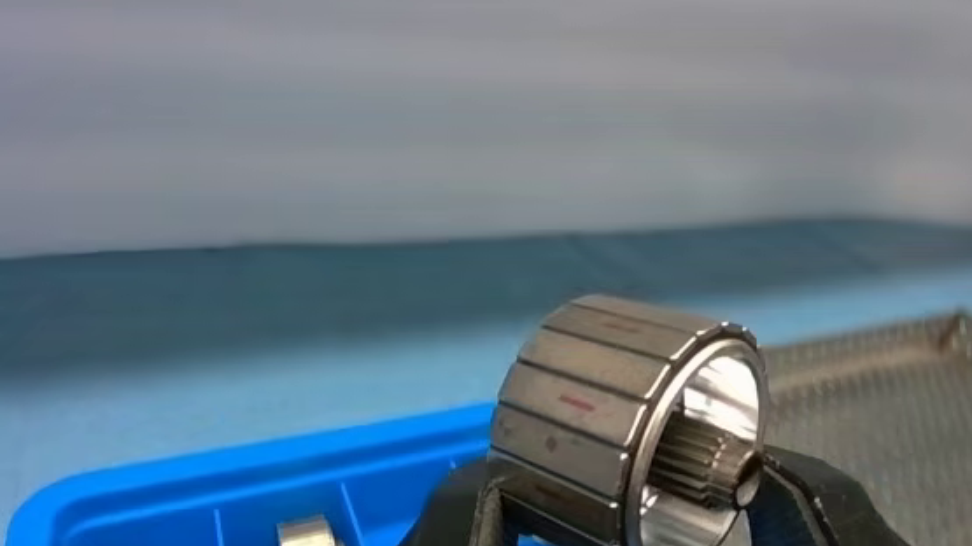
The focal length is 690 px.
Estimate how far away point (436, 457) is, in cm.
32.0
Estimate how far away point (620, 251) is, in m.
0.634
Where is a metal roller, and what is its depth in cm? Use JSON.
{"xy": [627, 426], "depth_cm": 8.4}
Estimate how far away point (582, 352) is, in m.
0.095
